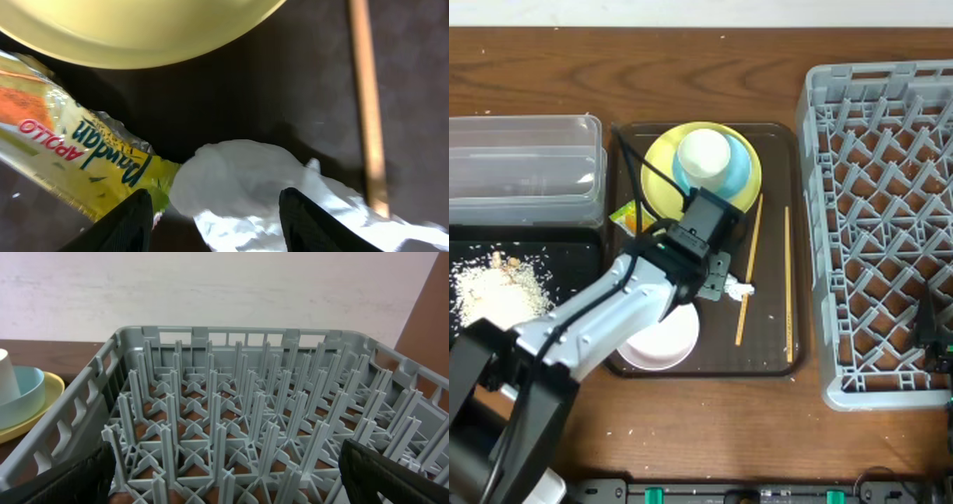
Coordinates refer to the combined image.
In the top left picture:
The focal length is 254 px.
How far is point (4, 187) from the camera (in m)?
0.13
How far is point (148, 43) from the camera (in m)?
0.12
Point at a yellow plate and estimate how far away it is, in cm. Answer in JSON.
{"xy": [135, 11], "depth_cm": 12.2}
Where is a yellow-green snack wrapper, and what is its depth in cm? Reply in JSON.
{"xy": [79, 147], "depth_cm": 12.1}
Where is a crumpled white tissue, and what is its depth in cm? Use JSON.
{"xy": [244, 182], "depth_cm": 10.2}
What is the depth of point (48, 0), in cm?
12.1
